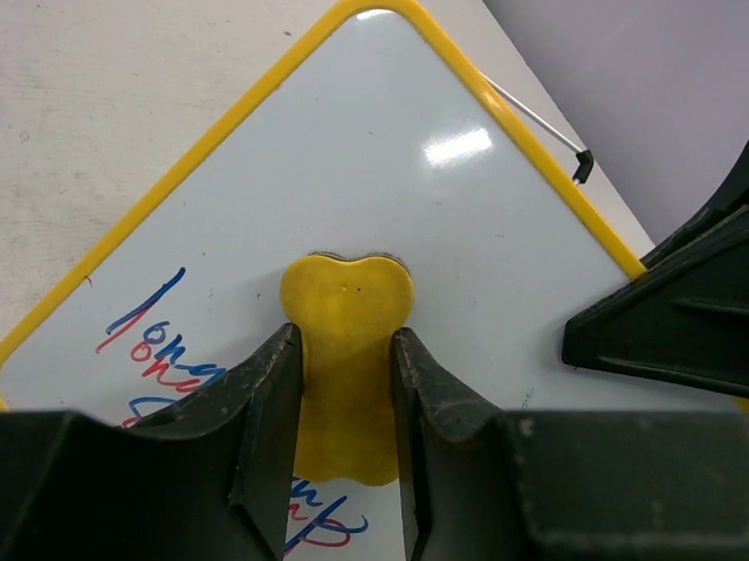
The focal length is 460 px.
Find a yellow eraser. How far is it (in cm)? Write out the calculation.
Pixel: (346, 306)
Edges: (343, 476), (348, 260)
Size in the image = sqrt((348 - 343)**2 + (476 - 260)**2) = 216 px
Real size ~ 6.5 cm
Depth = focal length * real size / size in the image = 460 * 6.5 / 216 = 13.8 cm
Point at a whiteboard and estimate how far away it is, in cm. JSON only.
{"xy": [372, 143], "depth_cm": 14.4}
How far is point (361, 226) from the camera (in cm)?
14.6
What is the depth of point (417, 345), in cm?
12.3
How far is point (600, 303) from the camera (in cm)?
14.1
